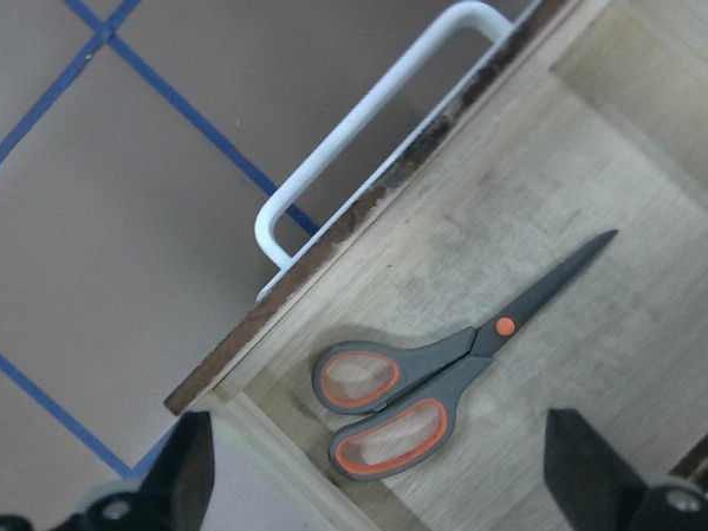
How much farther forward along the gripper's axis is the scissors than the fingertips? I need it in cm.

Roughly 11.7 centimetres.

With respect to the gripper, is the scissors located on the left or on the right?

Right.

